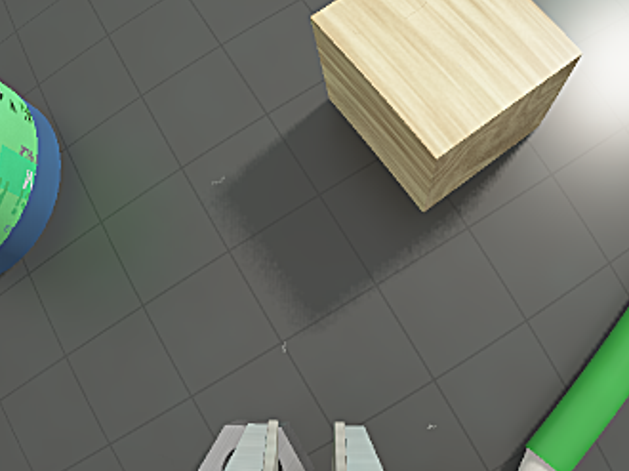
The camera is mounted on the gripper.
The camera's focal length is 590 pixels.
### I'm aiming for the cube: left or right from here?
Right.

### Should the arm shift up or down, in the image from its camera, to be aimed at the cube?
Up.

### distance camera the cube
12.2 cm.

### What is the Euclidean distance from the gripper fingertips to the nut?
5.3 cm.

